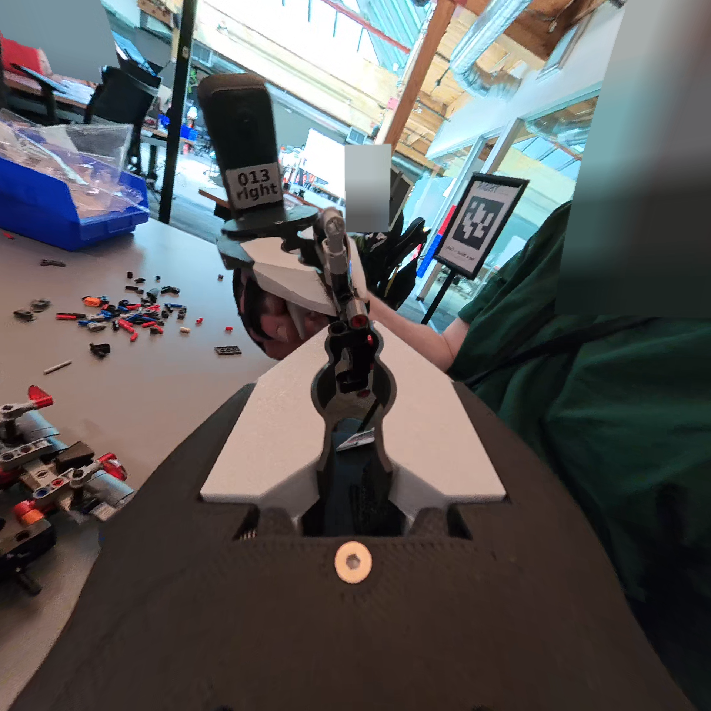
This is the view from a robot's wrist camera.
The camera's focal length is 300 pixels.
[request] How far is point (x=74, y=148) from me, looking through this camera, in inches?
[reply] 20.8 inches
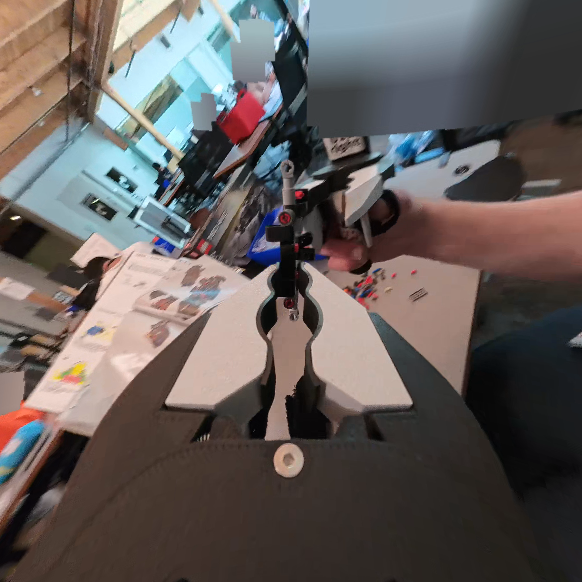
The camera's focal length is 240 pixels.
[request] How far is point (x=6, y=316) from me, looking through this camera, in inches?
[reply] 190.3 inches
